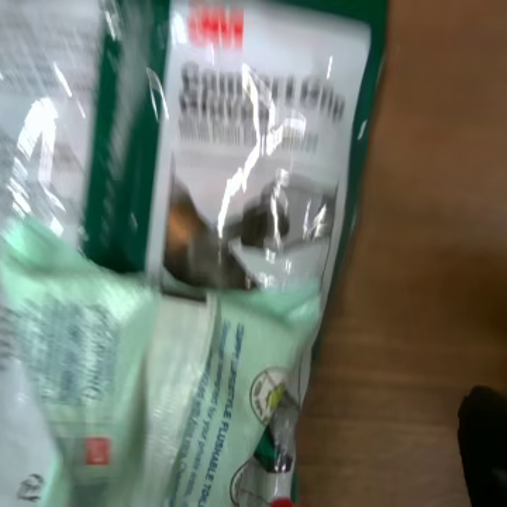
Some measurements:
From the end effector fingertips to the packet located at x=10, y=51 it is five inches.
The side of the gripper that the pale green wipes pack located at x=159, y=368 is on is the left.
